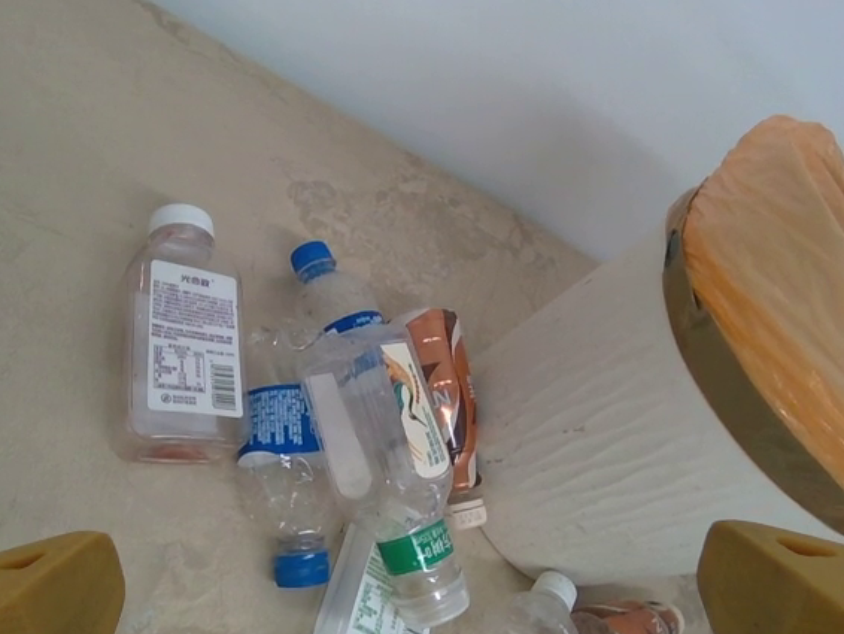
(1) Can you tell me if the white printed label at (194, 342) is narrow enough for a gripper that opens to 3cm?
1. No
2. Yes
Solution: 1
(2) Based on the image, is the white-capped bottle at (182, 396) less than 9cm across?
1. Yes
2. No
Solution: 1
